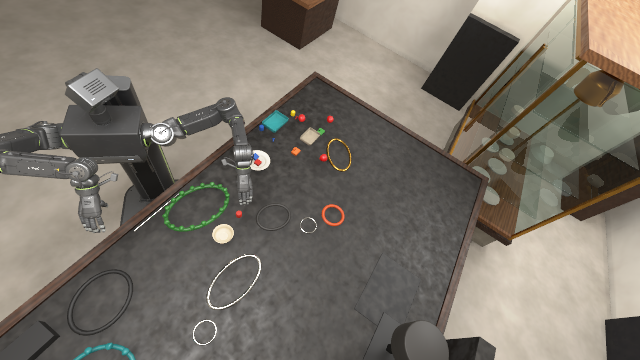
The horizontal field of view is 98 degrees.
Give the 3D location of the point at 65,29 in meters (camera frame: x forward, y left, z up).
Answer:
(2.938, 2.696, 1.595)

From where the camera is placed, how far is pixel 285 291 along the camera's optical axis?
52.64 inches

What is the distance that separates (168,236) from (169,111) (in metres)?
1.777

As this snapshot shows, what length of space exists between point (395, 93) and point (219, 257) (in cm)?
312.7

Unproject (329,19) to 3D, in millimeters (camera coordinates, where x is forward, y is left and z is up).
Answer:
(3914, -134, 2266)

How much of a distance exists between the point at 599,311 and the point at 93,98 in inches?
159.02

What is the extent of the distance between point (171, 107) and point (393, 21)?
315.9 cm

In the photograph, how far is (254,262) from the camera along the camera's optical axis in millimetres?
1376

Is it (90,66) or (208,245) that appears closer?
(208,245)

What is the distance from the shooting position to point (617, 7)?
72.11 inches

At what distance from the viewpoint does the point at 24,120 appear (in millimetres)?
2301

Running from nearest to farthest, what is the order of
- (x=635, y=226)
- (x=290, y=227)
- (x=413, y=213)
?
(x=290, y=227) < (x=413, y=213) < (x=635, y=226)

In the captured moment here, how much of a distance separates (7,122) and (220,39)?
216.9 centimetres

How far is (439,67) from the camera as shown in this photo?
3.528m

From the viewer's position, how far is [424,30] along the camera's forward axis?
3.779 meters

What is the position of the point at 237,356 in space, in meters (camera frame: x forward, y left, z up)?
(1.160, 0.345, -0.738)

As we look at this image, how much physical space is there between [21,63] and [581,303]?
5677mm

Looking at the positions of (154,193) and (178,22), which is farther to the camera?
(178,22)

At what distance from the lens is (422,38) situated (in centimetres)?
385.8

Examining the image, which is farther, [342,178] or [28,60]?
[28,60]

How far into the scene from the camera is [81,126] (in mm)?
1111

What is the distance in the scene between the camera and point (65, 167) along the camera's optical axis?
0.881m

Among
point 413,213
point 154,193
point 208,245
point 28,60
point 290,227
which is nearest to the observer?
point 208,245
